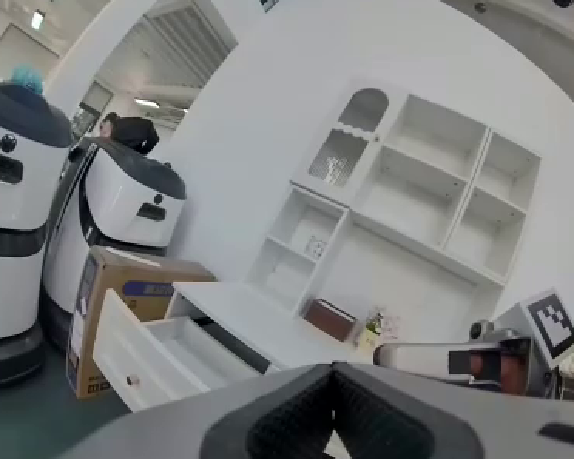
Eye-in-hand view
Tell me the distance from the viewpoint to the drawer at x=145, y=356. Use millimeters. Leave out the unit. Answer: 411
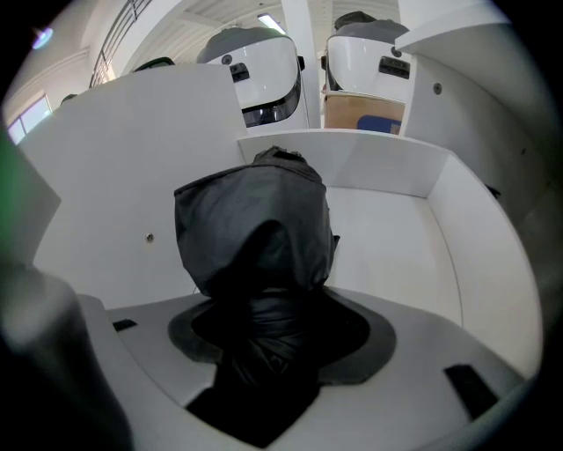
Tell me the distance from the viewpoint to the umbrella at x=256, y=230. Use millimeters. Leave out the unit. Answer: 66
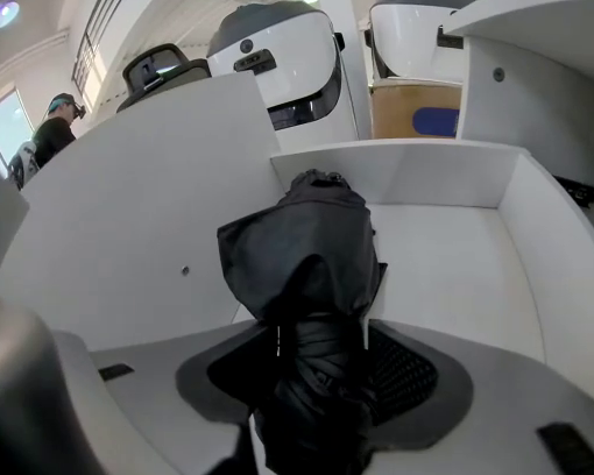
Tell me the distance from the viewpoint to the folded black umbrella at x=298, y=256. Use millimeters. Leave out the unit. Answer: 86
